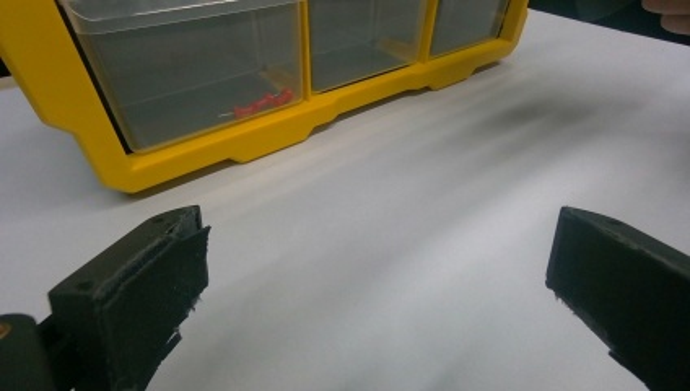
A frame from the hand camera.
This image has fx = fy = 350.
the surface at <345, 186> distance to camera:
226 mm.
bottom drawer position in the image:
<184, 69>
the surface at <18, 303> distance from lens:
160 mm.
